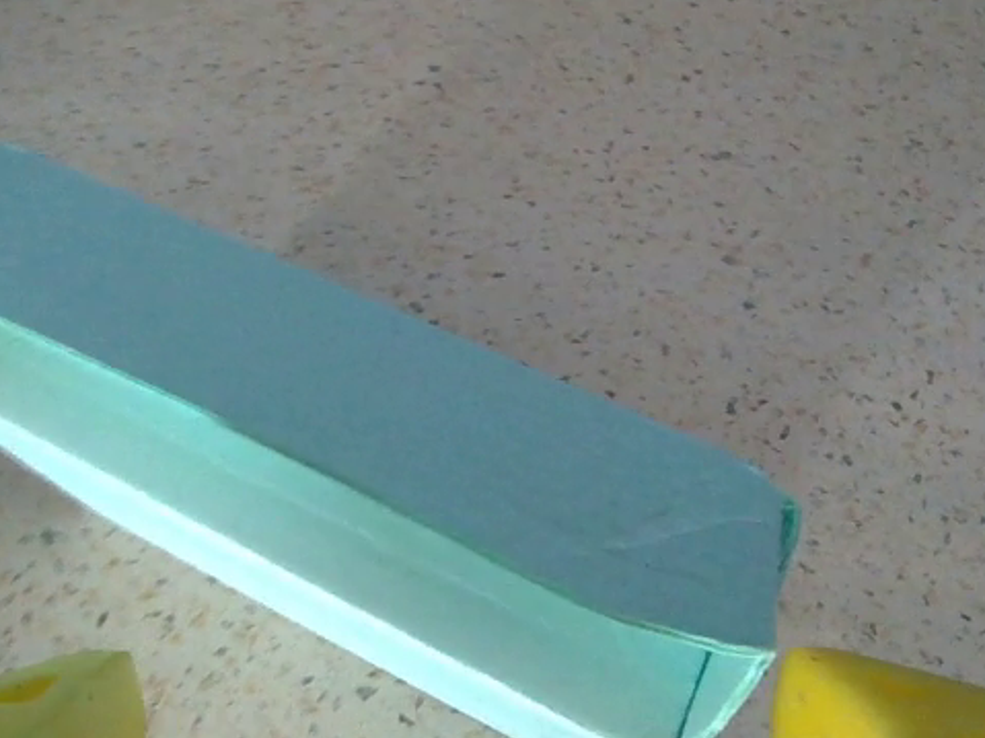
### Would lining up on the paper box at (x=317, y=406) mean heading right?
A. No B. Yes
A. No

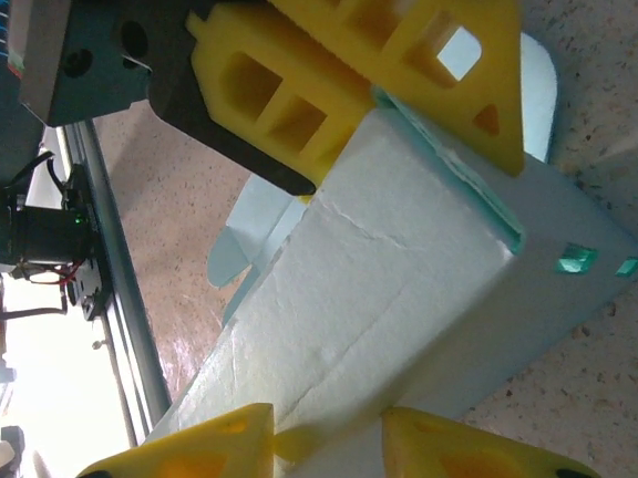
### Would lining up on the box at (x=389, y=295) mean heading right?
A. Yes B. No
A. Yes

